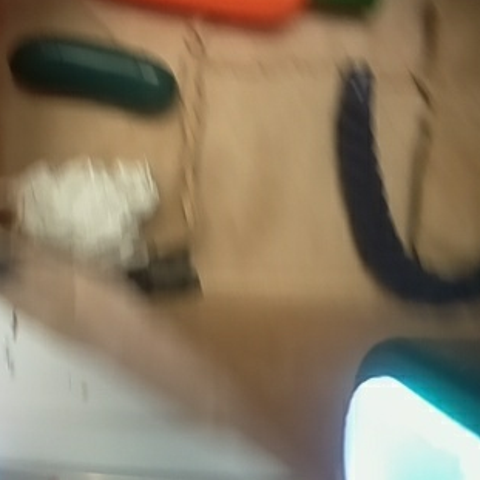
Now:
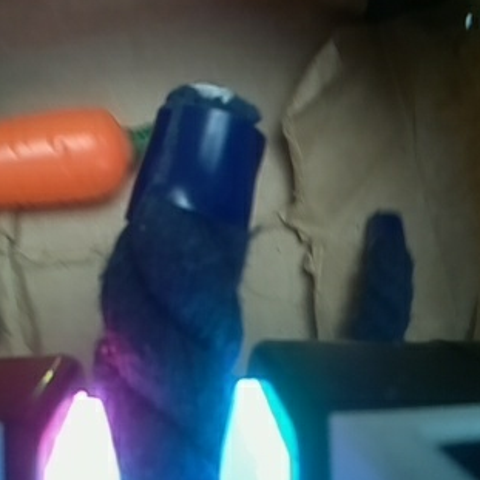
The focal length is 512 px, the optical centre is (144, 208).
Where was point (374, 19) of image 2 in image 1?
out of view
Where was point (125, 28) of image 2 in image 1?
out of view
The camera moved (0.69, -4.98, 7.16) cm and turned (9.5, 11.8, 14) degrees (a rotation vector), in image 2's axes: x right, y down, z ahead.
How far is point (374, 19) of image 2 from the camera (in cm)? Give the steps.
Match in image 1: out of view, so can't triangulate
Depth by eye ≈ 19.3 cm
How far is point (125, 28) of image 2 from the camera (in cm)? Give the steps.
Match in image 1: out of view, so can't triangulate
Depth by eye ≈ 18.9 cm
